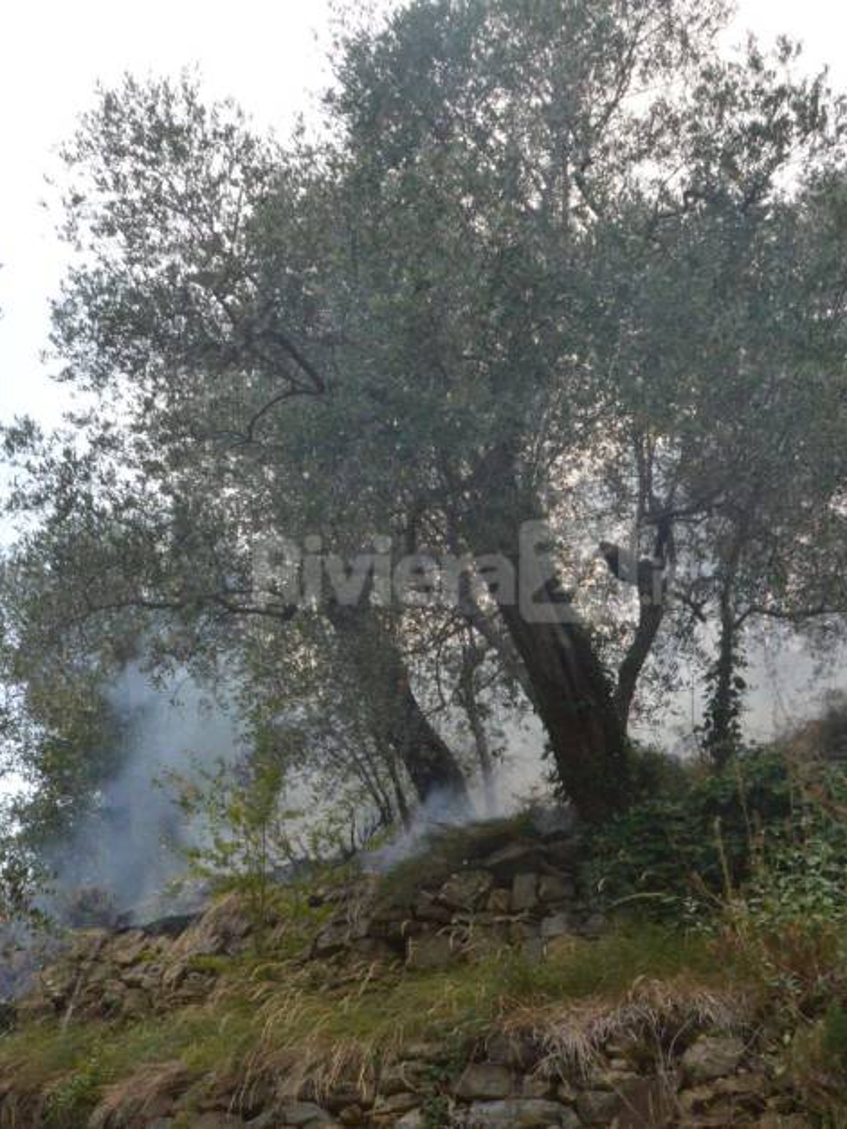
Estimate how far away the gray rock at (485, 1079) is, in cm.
729.7
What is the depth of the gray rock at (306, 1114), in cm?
764.5
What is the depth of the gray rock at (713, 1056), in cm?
670.7
